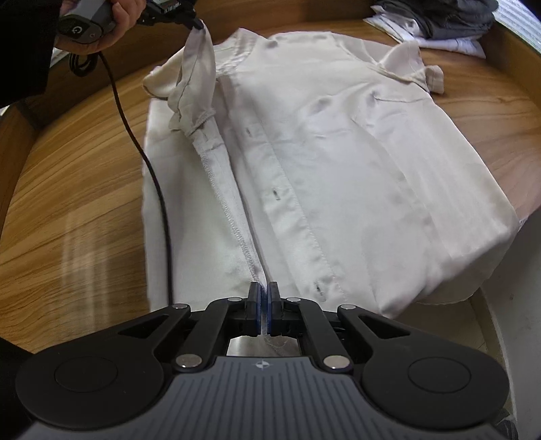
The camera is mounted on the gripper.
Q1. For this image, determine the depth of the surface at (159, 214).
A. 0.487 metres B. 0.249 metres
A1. B

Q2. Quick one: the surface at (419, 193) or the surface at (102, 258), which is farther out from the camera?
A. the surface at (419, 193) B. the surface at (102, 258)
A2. B

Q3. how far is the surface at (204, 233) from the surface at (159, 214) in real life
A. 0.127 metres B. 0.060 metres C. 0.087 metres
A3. B

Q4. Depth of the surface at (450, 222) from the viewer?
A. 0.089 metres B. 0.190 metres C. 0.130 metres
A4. B

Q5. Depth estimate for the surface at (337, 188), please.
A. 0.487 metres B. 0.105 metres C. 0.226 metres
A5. C

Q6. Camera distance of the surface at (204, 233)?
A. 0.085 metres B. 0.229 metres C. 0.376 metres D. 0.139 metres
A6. B

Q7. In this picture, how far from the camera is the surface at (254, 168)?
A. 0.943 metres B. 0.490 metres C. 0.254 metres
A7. C

